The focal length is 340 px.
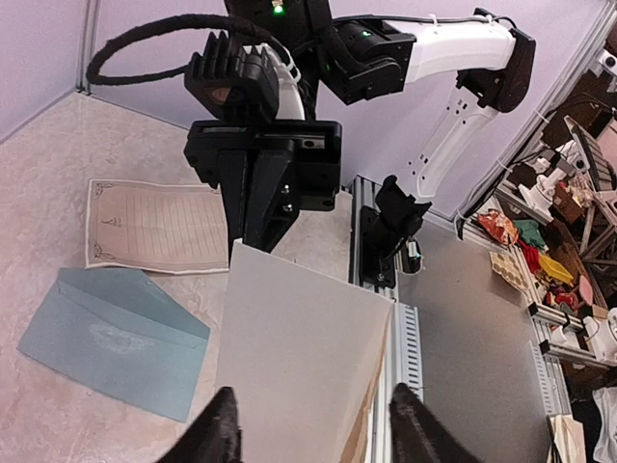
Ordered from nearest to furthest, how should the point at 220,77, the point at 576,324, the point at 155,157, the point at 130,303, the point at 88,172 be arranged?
the point at 220,77
the point at 130,303
the point at 88,172
the point at 155,157
the point at 576,324

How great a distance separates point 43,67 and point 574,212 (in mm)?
3562

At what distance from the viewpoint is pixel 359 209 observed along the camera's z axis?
2.334 ft

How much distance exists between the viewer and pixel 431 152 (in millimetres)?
481

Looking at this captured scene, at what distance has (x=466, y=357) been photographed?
0.54 meters

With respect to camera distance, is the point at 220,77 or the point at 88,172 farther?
the point at 88,172

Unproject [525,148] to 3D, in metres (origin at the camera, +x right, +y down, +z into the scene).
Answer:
(0.493, -0.191, 0.652)

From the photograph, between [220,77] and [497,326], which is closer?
[220,77]

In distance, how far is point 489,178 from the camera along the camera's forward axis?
0.73m

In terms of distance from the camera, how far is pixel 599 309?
1.74 metres

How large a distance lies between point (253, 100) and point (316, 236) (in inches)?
18.15

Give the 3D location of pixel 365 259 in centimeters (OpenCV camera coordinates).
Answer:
(10.0, 5.0, 60.0)

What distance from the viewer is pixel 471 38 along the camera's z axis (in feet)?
0.94

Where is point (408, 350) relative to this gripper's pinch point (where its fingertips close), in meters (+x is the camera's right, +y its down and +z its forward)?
(0.156, 0.137, 0.410)

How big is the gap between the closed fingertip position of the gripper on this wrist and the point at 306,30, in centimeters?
23.2

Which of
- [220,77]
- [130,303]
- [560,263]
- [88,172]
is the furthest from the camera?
[560,263]

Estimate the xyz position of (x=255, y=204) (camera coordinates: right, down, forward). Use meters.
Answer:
(-0.029, -0.015, 0.185)

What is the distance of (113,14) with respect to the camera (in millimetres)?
566

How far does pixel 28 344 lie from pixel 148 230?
9.63 inches

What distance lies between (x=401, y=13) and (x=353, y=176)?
392mm

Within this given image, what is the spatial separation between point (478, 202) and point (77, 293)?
834 millimetres

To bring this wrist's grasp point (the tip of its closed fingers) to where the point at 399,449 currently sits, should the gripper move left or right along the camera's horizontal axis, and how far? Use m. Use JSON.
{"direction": "right", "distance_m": 0.024}

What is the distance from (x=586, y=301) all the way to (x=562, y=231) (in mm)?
1187

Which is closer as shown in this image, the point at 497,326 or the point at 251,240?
the point at 251,240

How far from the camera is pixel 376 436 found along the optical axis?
0.39m

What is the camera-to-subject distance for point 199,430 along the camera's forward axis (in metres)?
0.07

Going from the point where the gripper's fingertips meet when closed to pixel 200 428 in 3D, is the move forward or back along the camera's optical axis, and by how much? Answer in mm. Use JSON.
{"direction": "back", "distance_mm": 25}
